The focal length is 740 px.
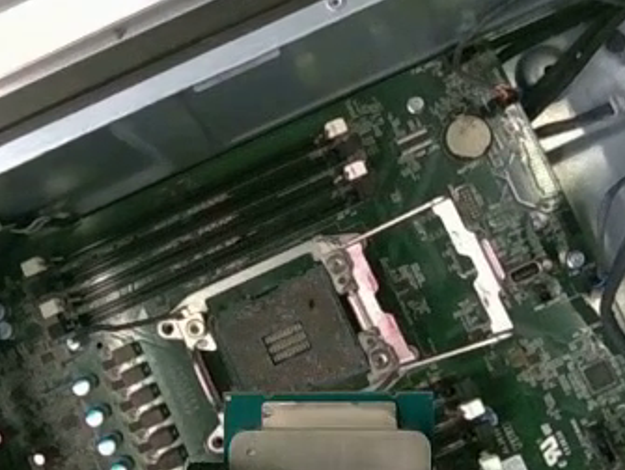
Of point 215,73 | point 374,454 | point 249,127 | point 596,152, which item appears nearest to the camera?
point 374,454

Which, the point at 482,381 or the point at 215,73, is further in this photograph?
the point at 482,381

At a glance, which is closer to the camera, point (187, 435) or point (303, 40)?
point (303, 40)

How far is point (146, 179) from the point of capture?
0.34 m

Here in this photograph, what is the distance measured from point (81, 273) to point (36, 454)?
0.266 feet

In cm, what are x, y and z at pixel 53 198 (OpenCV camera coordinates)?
(-10.9, -1.5, 30.6)

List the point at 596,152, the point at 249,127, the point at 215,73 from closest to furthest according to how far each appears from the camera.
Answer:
the point at 215,73 → the point at 249,127 → the point at 596,152

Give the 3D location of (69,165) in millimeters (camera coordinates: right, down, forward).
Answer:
(-88, -25, 264)

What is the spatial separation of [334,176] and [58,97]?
16.4 centimetres

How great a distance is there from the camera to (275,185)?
33.8cm

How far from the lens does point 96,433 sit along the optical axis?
0.33 metres

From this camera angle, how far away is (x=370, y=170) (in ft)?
1.12

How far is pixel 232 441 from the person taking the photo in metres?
0.16

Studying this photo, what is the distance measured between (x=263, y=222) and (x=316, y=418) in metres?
0.18

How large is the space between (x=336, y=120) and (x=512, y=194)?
88 millimetres

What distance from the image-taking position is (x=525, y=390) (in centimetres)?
33.8

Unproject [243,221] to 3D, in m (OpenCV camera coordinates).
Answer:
(-0.032, -0.007, 0.337)

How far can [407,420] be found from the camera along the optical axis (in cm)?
16.6

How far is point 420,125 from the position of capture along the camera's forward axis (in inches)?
13.46

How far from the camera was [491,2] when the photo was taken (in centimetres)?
29.6

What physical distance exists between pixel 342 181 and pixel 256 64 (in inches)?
4.00

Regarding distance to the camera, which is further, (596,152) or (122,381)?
(596,152)

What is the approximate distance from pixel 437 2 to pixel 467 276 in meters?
0.14
